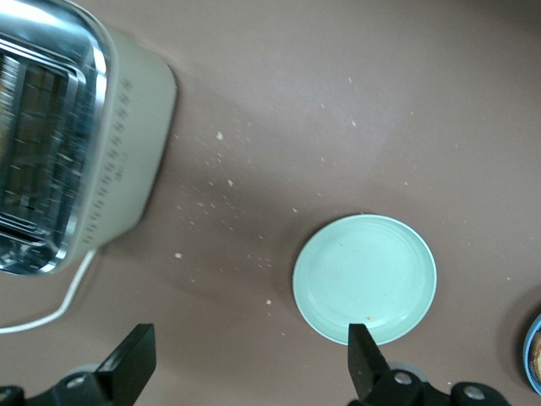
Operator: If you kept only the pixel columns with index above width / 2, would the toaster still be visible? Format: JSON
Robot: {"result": "no"}
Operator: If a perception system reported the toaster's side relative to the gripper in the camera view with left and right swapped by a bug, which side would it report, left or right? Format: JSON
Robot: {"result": "right"}
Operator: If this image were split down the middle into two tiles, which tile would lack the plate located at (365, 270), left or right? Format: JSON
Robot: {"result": "left"}
